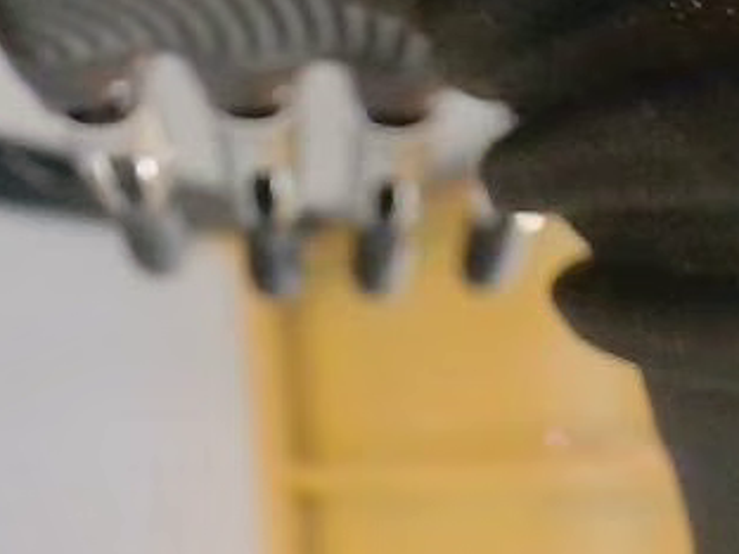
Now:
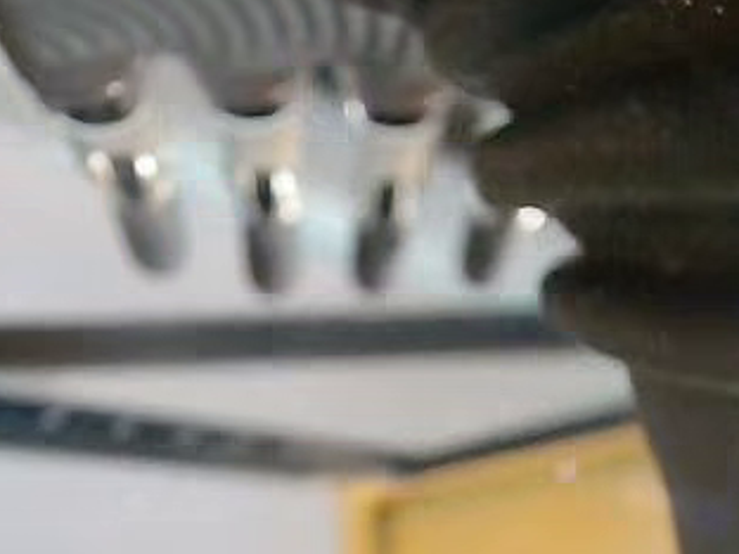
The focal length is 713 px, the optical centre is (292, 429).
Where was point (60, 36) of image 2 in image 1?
on the gripper
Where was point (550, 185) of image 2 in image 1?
on the gripper
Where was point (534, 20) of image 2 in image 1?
on the gripper
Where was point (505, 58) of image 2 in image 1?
on the gripper
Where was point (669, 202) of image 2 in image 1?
on the gripper
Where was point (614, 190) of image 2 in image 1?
on the gripper
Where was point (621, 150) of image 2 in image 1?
on the gripper
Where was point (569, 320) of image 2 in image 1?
on the gripper
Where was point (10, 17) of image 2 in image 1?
on the gripper
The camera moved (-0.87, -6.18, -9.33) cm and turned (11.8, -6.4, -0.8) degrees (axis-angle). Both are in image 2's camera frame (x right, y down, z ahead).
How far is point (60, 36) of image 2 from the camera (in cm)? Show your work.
Match in image 1: it moves with the camera, so can't triangulate
Depth by eye ~ 8.6 cm
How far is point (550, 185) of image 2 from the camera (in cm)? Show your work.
Match in image 1: it moves with the camera, so can't triangulate
Depth by eye ~ 6.6 cm
